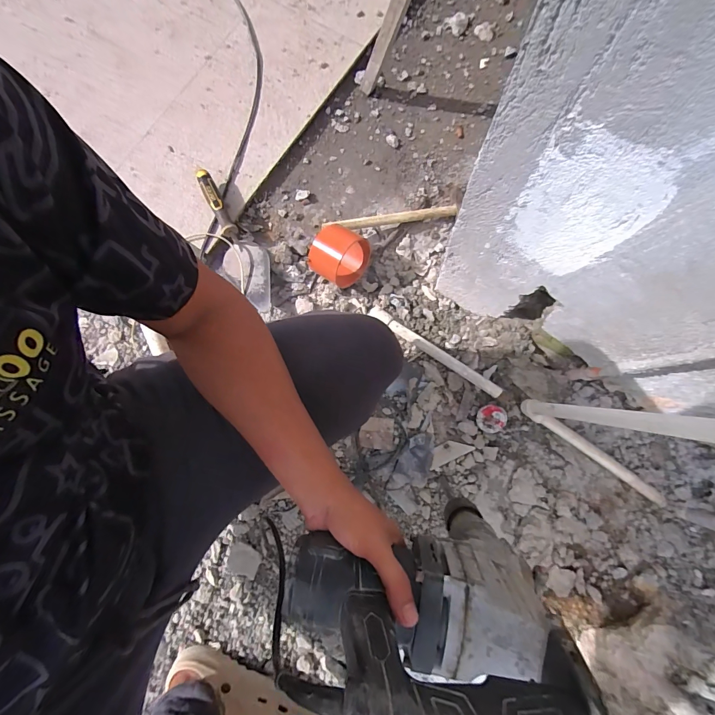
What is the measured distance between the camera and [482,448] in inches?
27.91

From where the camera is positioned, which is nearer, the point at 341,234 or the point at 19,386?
the point at 19,386

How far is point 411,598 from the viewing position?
1.030 feet

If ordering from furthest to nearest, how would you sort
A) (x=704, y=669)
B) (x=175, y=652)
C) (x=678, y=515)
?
(x=175, y=652)
(x=678, y=515)
(x=704, y=669)

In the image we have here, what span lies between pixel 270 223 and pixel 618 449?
819 mm

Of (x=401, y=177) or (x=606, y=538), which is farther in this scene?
(x=401, y=177)

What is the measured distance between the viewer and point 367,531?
337mm

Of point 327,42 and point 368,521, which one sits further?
point 327,42

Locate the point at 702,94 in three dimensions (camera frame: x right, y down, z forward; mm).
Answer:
(209, -160, 222)

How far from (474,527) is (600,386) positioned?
0.387 metres

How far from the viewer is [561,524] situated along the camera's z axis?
64.3 cm

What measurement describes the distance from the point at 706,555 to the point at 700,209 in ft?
1.849

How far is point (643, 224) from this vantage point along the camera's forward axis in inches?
12.80

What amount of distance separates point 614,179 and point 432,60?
31.42 inches

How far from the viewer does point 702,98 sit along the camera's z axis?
0.731 ft

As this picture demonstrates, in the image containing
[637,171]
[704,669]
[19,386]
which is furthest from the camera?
[704,669]

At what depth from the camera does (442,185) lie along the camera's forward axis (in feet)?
2.685

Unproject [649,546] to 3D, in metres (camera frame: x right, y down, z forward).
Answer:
(0.476, 0.307, 0.594)

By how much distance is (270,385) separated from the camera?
1.291ft

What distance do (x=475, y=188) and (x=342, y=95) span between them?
2.031 ft

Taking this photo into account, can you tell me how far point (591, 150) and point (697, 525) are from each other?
24.02 inches

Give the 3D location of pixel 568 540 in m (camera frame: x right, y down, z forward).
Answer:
(0.365, 0.317, 0.632)

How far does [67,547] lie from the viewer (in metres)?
0.277
